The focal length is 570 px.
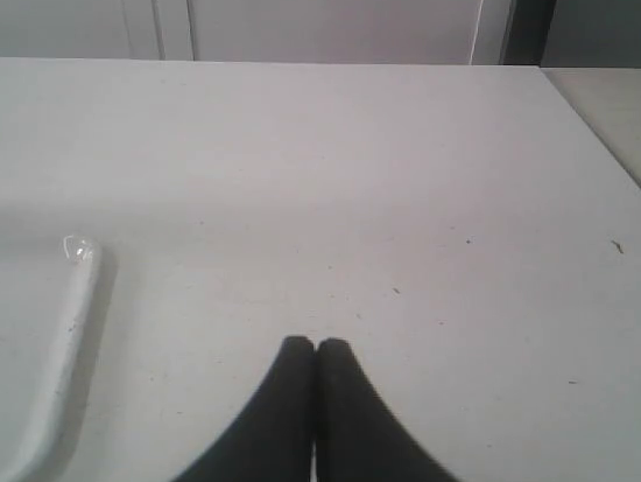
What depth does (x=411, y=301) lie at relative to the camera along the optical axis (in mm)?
368

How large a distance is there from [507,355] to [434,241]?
109 mm

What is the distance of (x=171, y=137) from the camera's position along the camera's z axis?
53.7 centimetres

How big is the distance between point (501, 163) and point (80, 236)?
35.2 cm

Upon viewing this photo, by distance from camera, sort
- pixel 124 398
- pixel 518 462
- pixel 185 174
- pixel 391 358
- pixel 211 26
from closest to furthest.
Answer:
pixel 518 462, pixel 124 398, pixel 391 358, pixel 185 174, pixel 211 26

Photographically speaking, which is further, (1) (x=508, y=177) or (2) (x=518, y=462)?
(1) (x=508, y=177)

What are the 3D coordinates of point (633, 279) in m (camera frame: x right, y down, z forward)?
(0.210, 0.026, 0.392)

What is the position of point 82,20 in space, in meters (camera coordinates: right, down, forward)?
(-0.353, -0.326, 0.847)

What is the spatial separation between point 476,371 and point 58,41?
81.3 centimetres

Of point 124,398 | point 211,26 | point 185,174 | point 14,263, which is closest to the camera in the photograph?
point 124,398

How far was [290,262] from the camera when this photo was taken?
1.300ft

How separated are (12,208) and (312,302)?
9.95 inches

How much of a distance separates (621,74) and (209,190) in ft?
1.727

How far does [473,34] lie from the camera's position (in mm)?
889

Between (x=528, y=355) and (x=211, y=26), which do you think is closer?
(x=528, y=355)

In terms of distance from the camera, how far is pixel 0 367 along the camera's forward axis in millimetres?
319

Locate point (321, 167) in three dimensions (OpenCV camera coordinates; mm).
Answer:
(1, -64, 499)

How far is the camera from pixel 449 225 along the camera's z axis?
1.428 ft

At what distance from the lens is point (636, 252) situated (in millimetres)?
415

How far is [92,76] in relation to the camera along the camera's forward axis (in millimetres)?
650

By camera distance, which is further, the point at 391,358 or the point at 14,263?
the point at 14,263

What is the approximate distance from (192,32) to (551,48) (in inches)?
22.75

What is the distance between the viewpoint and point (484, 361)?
332 mm
